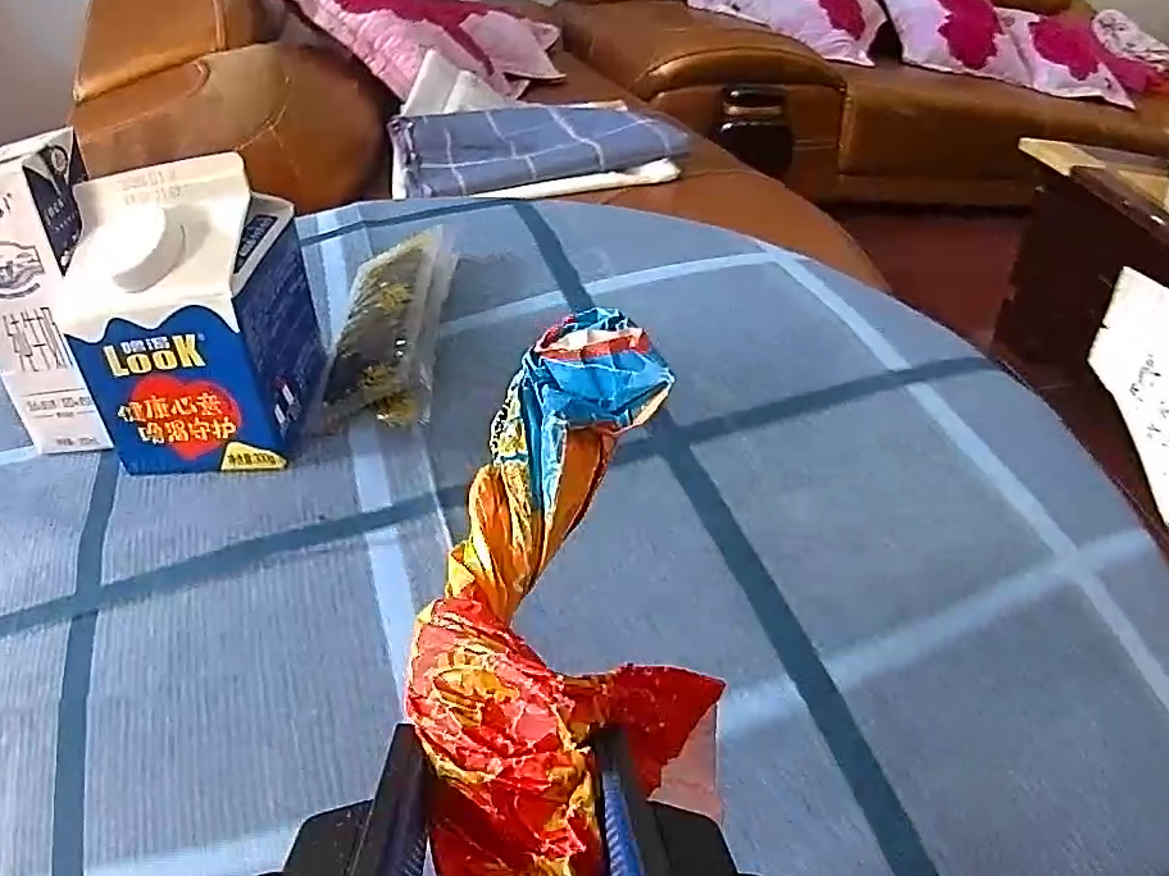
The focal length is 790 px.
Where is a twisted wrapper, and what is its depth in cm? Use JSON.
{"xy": [501, 721], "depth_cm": 11.1}
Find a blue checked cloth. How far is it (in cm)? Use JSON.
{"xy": [451, 155], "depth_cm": 94.8}
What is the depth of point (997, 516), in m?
0.23
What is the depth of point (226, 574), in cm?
24.6
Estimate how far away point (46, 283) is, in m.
0.24
